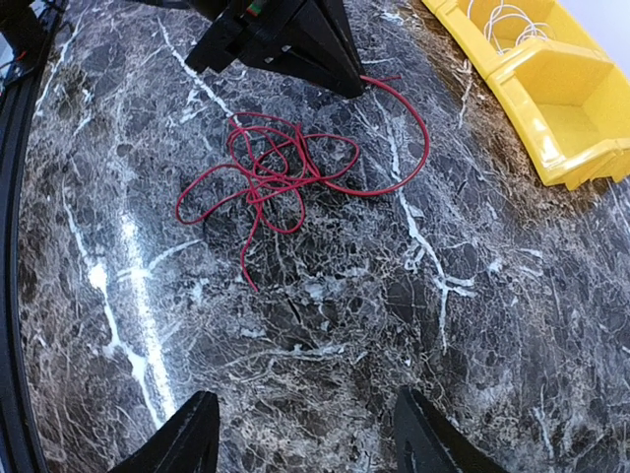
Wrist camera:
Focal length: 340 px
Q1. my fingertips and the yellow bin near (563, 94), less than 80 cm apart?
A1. yep

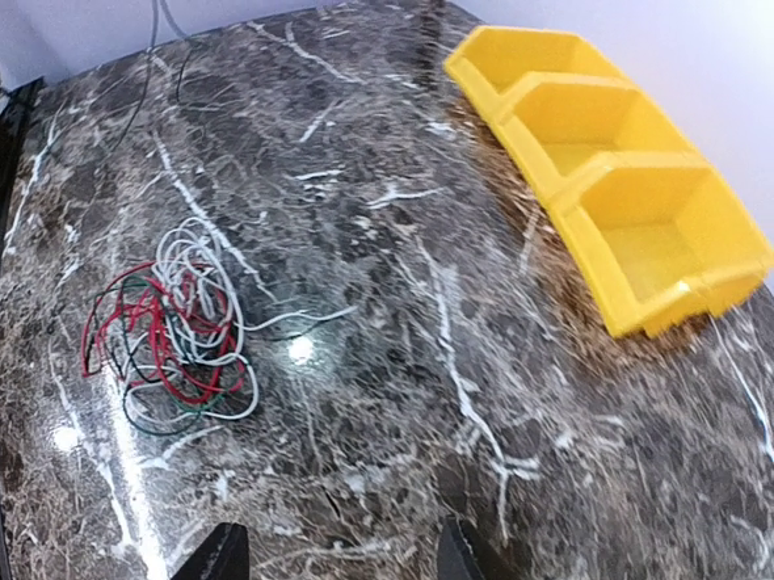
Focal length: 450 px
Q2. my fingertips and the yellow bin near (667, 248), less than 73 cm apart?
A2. yep

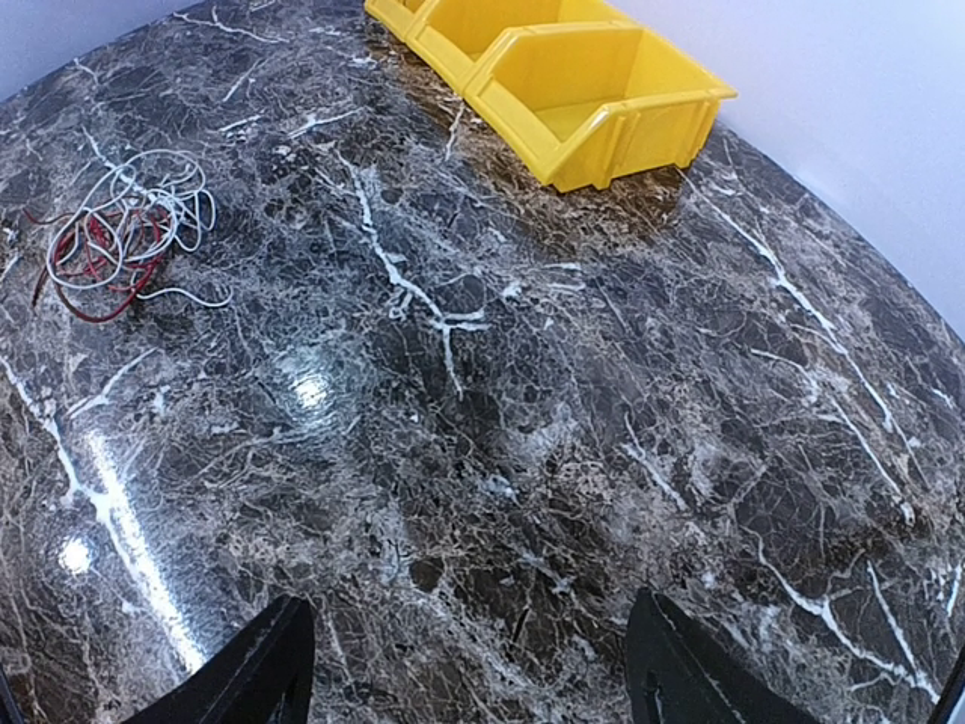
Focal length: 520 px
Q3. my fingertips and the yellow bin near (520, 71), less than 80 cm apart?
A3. yep

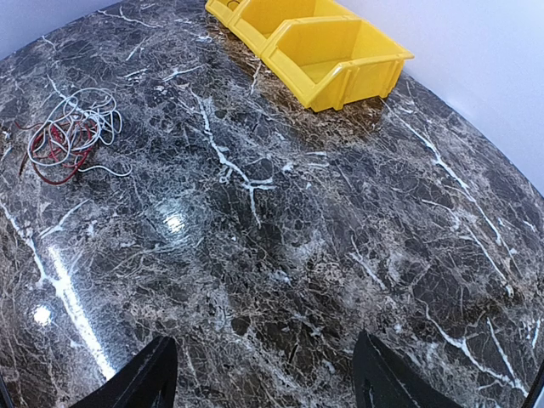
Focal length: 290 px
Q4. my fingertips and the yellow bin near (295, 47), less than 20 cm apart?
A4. nope

